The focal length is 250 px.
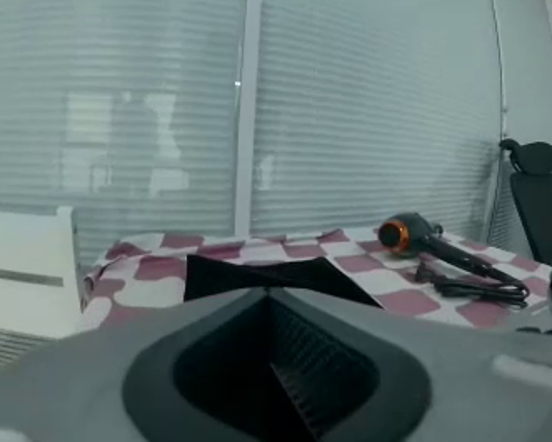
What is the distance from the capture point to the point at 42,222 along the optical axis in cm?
31.3

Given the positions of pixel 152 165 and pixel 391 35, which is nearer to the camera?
pixel 152 165

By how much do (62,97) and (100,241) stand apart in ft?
0.998

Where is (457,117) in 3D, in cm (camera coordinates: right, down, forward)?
(62.2, -31.9, 70.1)

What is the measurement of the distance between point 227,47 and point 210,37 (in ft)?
0.134

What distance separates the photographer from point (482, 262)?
37.6cm

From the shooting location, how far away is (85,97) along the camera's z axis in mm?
372

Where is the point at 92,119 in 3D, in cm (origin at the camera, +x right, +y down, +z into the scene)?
(-35.9, -18.3, 39.1)

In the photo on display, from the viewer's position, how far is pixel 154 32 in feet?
1.222

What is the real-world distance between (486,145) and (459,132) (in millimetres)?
206

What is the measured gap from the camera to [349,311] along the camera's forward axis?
0.314ft

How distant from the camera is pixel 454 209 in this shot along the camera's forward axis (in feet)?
2.666

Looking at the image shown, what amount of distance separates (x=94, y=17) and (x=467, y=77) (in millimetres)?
1115

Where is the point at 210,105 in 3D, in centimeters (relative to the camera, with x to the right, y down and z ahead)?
(-13.2, -23.0, 46.0)

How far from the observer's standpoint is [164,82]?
16.36 inches

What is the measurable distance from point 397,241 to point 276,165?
294mm

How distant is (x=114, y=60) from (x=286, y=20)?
38.4 centimetres

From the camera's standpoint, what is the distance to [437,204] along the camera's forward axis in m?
0.769

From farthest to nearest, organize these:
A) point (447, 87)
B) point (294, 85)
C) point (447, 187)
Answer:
1. point (447, 187)
2. point (447, 87)
3. point (294, 85)

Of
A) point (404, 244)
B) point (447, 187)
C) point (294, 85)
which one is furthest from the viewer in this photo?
point (447, 187)

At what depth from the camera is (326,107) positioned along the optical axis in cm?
54.6

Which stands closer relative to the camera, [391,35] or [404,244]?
[404,244]

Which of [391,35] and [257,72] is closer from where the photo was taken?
[257,72]
